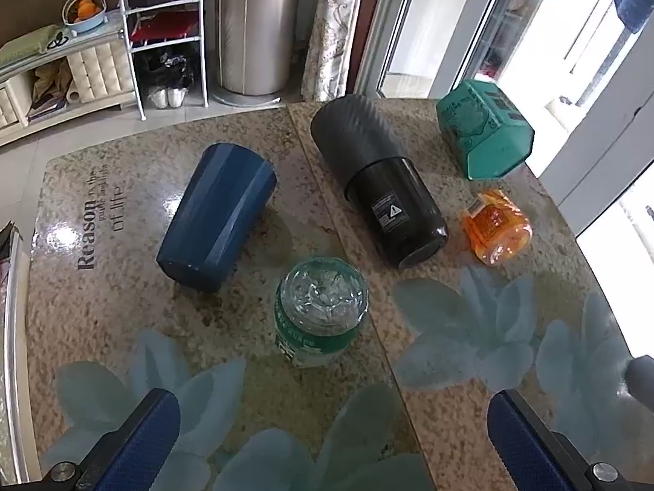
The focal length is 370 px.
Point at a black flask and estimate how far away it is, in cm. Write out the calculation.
Position in the image: (358, 145)
Edge pixels: (347, 198), (410, 161)
Size in the image = √((410 - 347)² + (198 - 161)²) = 73 px
Real size ≈ 6.8 cm
Depth = focal length · real size / size in the image = 370 · 6.8 / 73 = 34.5 cm
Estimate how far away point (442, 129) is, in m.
0.44
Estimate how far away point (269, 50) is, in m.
1.32
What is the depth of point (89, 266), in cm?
29.9
